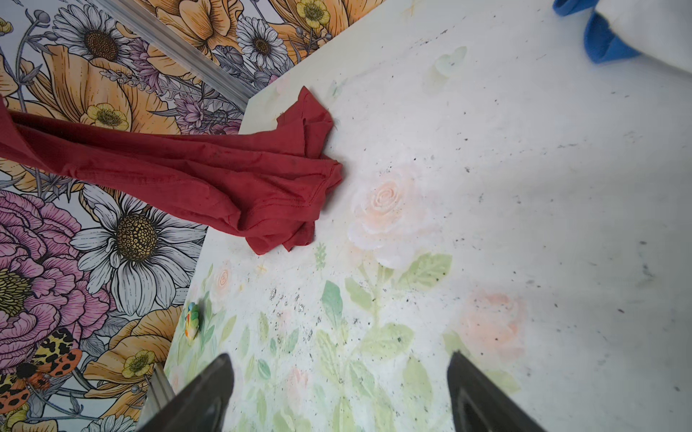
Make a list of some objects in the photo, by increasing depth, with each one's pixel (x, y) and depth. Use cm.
red cloth: [269, 189]; 33.1 cm
small colorful toy: [191, 324]; 48.7 cm

